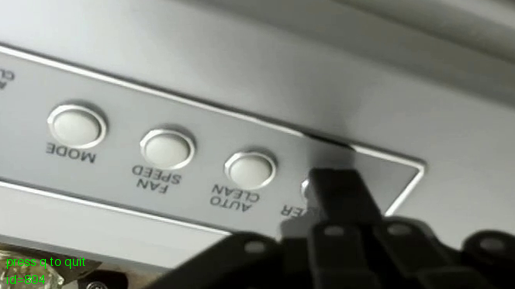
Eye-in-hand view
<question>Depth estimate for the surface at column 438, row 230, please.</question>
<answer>0.194 m.</answer>
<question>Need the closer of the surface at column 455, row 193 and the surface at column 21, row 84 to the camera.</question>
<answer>The surface at column 21, row 84.</answer>
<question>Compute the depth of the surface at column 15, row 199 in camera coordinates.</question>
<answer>0.170 m.</answer>
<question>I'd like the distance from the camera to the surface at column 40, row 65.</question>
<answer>0.141 m.</answer>
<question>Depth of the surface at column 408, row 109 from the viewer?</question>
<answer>0.159 m.</answer>
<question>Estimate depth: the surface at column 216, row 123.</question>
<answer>0.156 m.</answer>
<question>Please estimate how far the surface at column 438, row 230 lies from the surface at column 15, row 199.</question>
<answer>0.137 m.</answer>
